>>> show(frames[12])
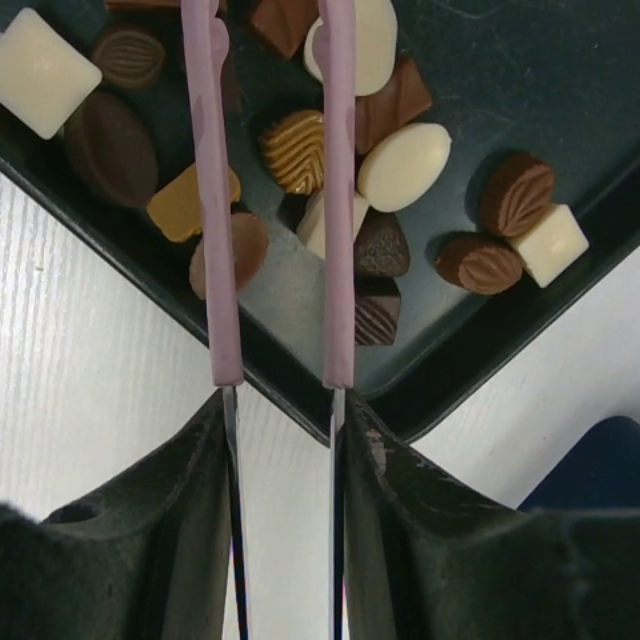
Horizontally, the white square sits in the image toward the left.
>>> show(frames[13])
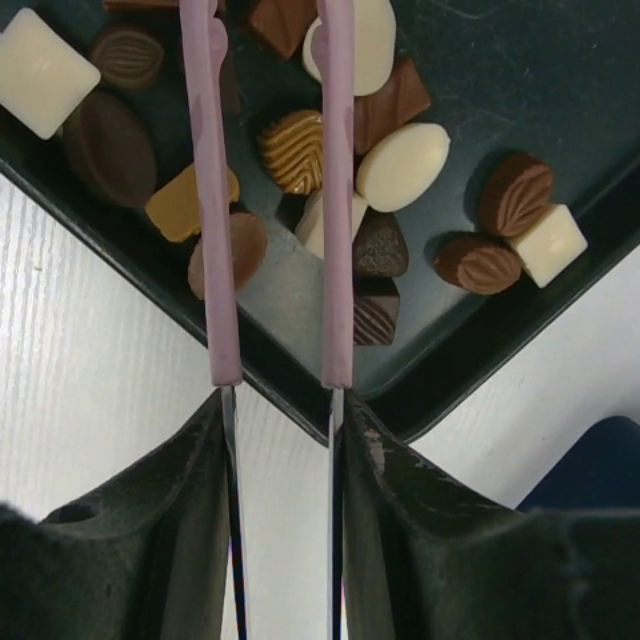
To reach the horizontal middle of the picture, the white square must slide right.
